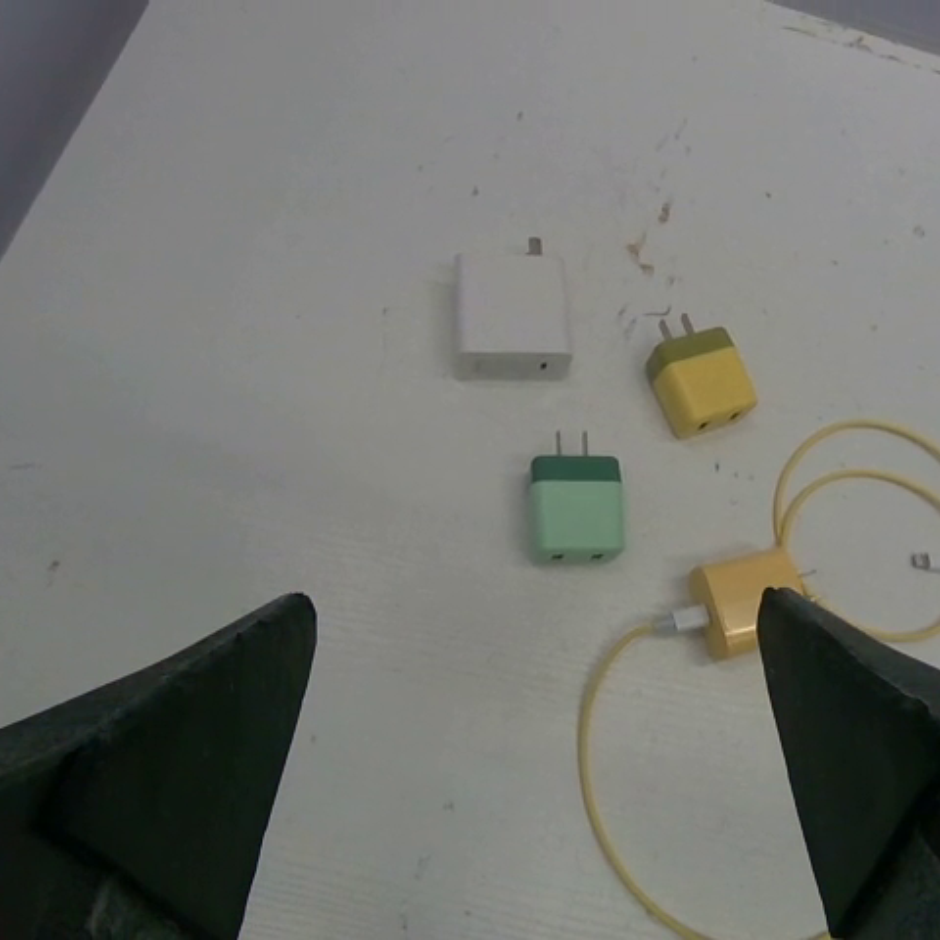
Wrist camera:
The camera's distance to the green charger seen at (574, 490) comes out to 13 inches.
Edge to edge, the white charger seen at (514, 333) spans 2 inches.
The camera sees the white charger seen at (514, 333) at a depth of 14 inches.
